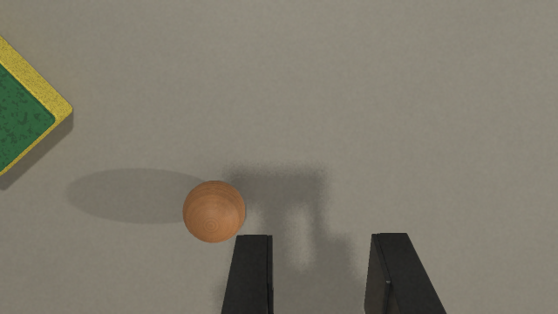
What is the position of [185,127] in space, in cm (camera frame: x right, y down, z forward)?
(-6.5, -2.0, 32.7)

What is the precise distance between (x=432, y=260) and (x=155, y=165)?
223mm

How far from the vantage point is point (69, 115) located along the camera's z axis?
1.055 ft

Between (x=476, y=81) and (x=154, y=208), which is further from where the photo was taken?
(x=154, y=208)

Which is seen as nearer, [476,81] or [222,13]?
[222,13]

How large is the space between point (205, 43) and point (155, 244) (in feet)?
0.508

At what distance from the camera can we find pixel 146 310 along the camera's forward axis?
375mm

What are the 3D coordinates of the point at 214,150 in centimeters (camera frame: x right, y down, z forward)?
(-4.6, -0.5, 33.3)

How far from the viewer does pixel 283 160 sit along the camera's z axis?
0.337 m

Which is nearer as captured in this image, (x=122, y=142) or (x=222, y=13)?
(x=222, y=13)

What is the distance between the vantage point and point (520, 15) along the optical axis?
0.310m

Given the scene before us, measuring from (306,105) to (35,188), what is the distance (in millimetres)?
203

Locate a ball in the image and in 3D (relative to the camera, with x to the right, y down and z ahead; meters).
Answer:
(214, 211), at (-0.042, 0.035, 0.304)

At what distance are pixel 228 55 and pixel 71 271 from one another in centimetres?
20.5

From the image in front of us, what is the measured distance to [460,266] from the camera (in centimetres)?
37.1

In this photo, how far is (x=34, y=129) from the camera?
0.946 feet

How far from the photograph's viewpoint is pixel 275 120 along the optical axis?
32.8cm

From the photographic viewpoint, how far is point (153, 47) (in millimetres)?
309
